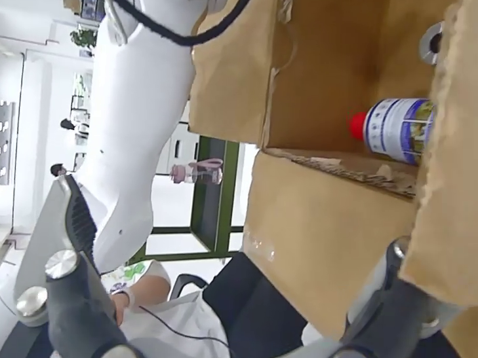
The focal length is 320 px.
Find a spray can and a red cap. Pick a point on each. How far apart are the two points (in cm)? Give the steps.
Spray can: at (397, 127), depth ≈ 29.0 cm
Red cap: at (358, 118), depth ≈ 35.9 cm
Offset in the image plane ≈ 2.1 cm
Depth offset = 35.9 − 29.0 = 6.9 cm
Distance = √(offset in the image plane² + depth offset²) = √(2.1² + 6.9²) = 7.2 cm
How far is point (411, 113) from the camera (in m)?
0.278
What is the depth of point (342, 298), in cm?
21.6
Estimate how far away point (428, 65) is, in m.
0.335
